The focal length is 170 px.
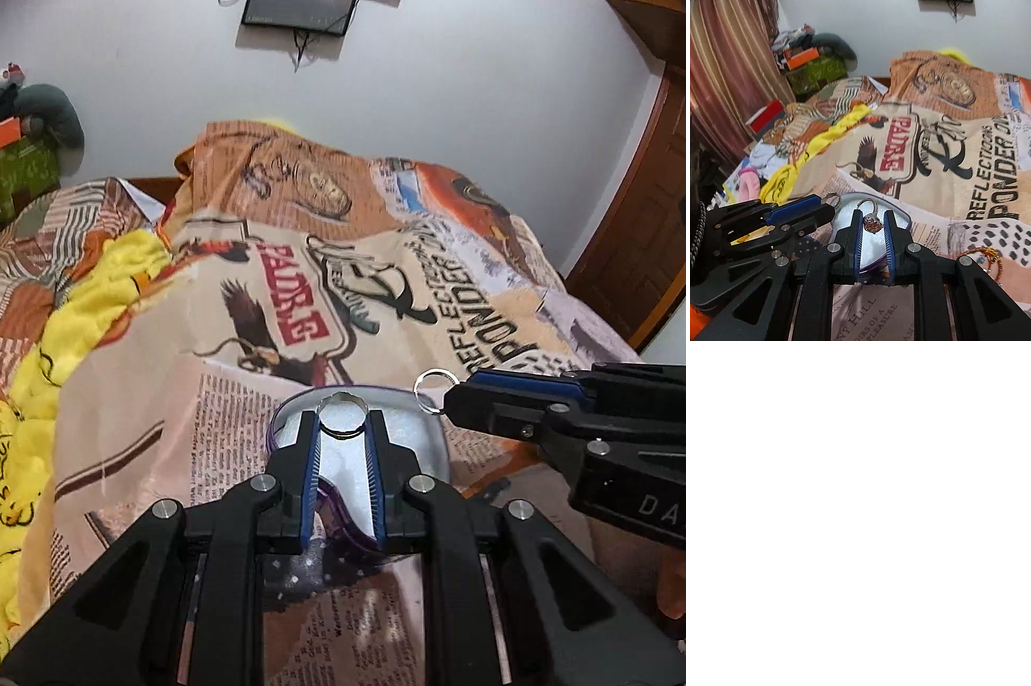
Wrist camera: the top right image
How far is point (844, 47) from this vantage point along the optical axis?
1.235 meters

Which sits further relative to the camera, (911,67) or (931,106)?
(911,67)

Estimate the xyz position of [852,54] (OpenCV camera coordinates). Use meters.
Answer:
(-0.091, -1.122, 1.347)

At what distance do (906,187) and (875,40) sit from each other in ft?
4.926

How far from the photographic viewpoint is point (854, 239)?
87 millimetres

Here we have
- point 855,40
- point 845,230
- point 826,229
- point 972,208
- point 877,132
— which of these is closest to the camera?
point 845,230

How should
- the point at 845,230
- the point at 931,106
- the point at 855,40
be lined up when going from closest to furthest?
1. the point at 845,230
2. the point at 931,106
3. the point at 855,40

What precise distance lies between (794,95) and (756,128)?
32.55 inches

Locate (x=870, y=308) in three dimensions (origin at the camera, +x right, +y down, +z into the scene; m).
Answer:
(0.007, 0.124, 0.114)

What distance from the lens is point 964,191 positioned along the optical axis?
19.9 cm

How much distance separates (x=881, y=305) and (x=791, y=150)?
26.37 inches

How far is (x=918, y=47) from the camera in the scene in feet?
3.371

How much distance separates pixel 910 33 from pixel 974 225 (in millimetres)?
1435

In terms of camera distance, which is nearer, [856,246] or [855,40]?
[856,246]

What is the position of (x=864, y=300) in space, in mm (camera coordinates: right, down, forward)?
(2, 124, 125)

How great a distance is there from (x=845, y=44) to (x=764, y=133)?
1062mm

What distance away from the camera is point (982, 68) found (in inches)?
33.19

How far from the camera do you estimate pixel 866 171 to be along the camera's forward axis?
265 mm

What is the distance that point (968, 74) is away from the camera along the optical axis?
0.456 metres

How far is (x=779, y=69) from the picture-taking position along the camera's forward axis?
1322mm

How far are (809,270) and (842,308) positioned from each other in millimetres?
115

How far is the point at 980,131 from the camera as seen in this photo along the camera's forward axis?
24.4 cm

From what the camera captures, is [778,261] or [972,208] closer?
[778,261]
